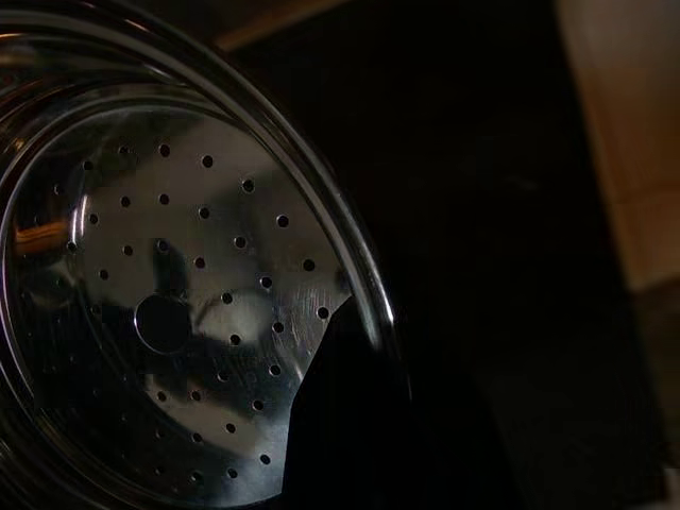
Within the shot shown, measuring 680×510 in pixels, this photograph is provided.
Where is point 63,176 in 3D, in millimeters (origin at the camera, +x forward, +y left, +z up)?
(185, 123, 31)

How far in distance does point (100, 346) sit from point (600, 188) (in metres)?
0.584

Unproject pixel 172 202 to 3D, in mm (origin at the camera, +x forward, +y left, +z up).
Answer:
(175, 70, 19)

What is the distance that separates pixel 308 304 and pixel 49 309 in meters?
0.129

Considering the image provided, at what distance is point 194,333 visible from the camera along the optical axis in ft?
0.592

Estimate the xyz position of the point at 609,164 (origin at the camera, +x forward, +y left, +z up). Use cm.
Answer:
(54.1, -34.9, 10.8)

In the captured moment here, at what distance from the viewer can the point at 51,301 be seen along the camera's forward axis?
0.195 metres

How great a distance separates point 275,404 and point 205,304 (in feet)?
0.167

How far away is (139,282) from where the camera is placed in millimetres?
185

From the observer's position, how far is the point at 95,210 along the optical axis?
18.7 centimetres

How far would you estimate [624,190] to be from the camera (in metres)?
0.545

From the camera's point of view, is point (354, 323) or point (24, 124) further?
point (24, 124)

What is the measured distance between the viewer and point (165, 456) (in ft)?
0.631

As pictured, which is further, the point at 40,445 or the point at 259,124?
the point at 40,445

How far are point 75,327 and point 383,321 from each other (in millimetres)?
176

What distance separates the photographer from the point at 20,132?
6.96 inches

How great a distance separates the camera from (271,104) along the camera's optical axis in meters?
0.092

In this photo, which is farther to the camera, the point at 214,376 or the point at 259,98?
the point at 214,376

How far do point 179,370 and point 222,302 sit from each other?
41 mm

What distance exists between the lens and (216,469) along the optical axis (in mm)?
186

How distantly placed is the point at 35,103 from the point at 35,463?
0.159m
